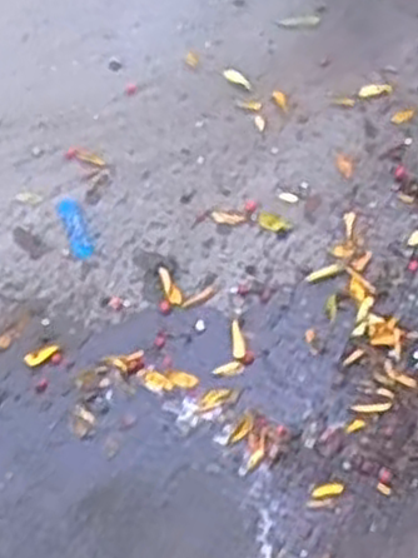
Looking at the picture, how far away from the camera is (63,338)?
3.974 feet

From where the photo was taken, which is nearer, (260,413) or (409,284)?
(260,413)

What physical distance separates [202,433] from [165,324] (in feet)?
0.557

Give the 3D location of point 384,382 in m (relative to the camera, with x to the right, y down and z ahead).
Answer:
(0.244, 0.145, 1.251)

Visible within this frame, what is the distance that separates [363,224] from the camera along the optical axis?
1392mm

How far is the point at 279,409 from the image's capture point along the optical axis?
1205 mm

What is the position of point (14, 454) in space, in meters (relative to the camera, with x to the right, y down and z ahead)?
(-0.254, 0.229, 1.121)

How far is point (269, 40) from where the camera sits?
5.069ft

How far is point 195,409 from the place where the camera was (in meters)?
1.186

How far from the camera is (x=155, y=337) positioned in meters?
1.232

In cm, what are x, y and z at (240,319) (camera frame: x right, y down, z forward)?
(4.5, 5.9, 127.3)

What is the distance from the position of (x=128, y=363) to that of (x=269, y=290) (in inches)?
9.54

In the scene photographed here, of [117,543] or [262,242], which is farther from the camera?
[262,242]

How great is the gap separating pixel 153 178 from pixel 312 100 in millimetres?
314

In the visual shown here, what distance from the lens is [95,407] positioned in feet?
3.819

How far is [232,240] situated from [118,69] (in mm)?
364

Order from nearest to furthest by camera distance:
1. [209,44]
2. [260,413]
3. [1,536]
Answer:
1. [1,536]
2. [260,413]
3. [209,44]

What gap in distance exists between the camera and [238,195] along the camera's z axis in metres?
1.387

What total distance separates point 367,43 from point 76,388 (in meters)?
0.816

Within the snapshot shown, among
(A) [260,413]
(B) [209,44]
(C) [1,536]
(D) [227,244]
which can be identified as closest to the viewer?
(C) [1,536]

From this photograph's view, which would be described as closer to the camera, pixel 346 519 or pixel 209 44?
pixel 346 519

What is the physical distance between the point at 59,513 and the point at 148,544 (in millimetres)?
120

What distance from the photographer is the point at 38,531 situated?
107.1cm
